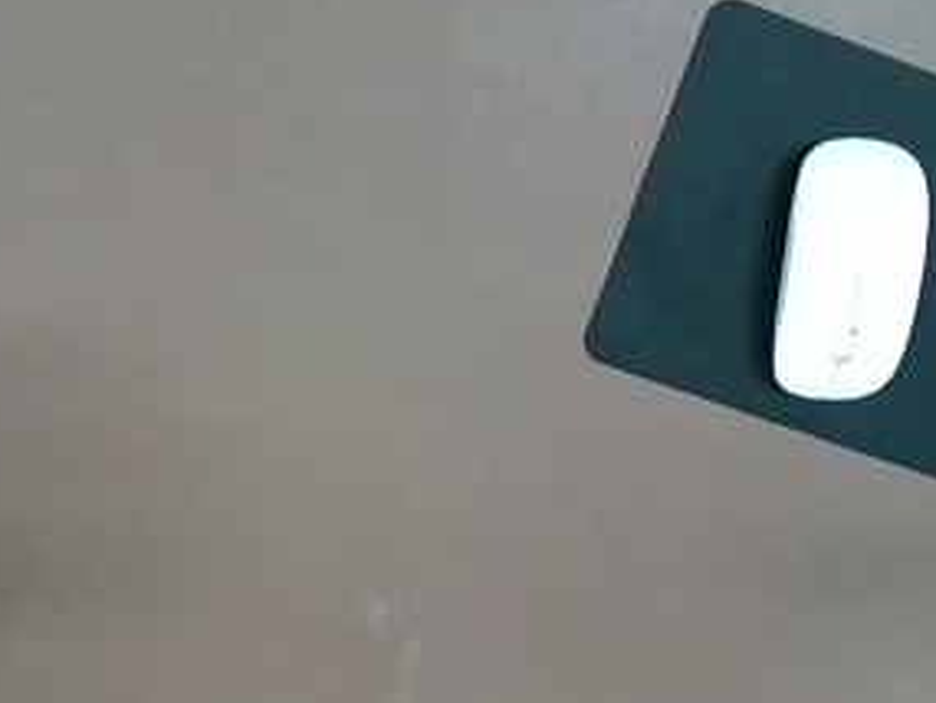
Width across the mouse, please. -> Width-wise, the mouse comes in at 5.8 cm.
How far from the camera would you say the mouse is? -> Measured from the camera, the mouse is 52.6 cm away.
